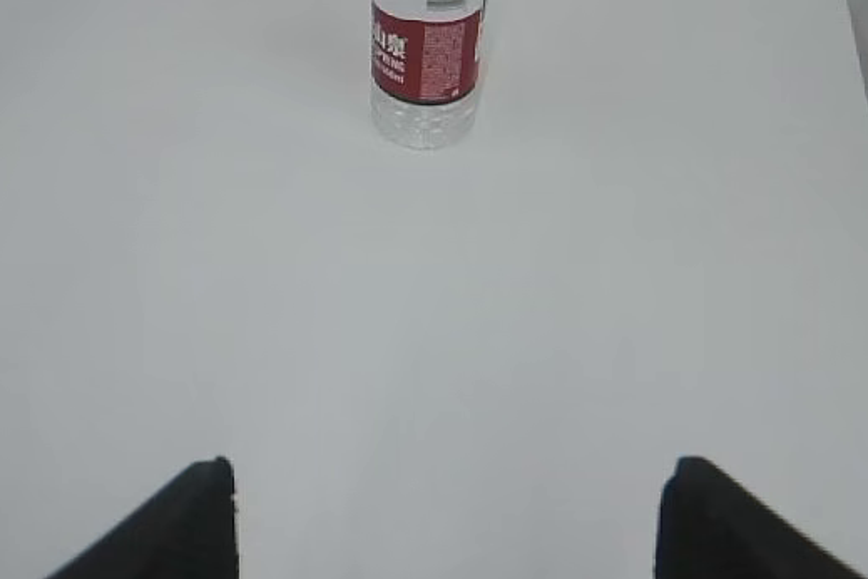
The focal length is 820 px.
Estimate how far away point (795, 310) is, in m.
0.451
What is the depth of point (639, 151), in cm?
51.5
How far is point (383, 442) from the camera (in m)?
0.378
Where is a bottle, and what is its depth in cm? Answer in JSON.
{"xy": [428, 44], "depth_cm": 43.3}
